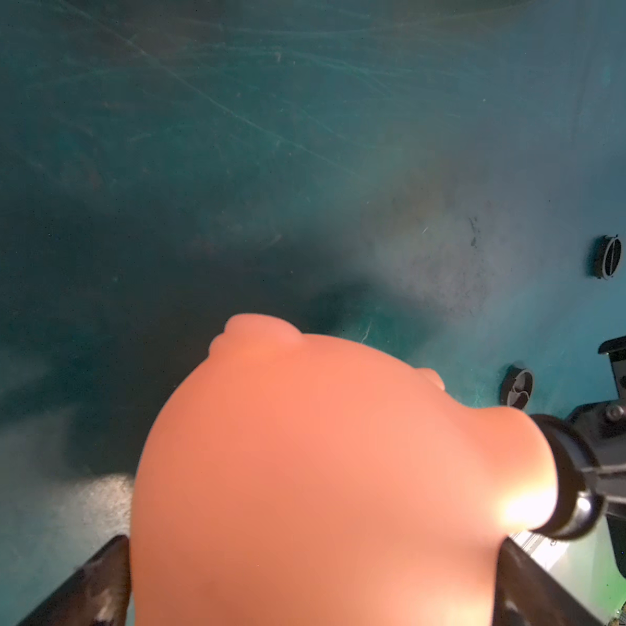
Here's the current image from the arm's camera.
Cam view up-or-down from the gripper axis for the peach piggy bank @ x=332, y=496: up
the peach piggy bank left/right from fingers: 0.006 m right
